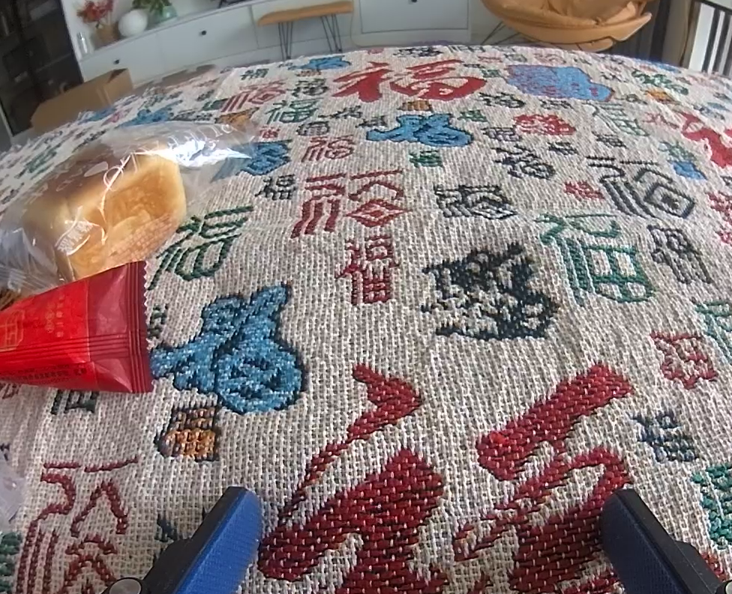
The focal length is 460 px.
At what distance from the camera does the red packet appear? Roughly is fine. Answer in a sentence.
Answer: I'd estimate 5 in.
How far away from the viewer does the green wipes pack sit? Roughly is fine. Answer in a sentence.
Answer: No green wipes pack in view, so I can't say.
